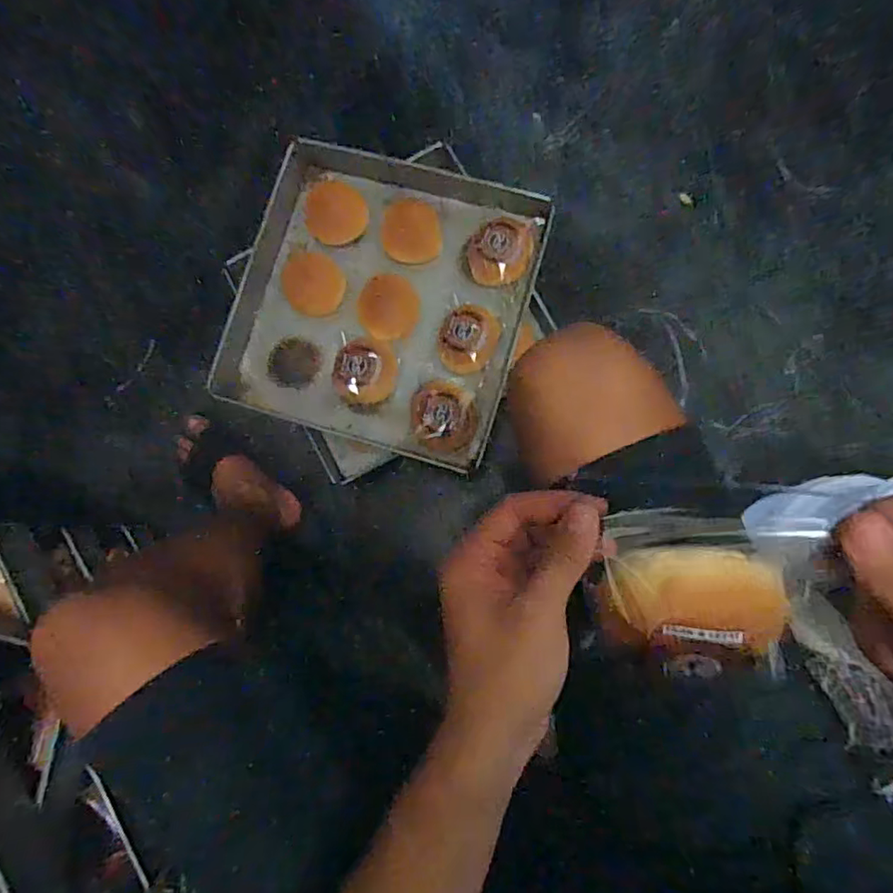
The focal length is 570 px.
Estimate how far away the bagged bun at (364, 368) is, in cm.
87.6
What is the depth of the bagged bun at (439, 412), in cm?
85.8
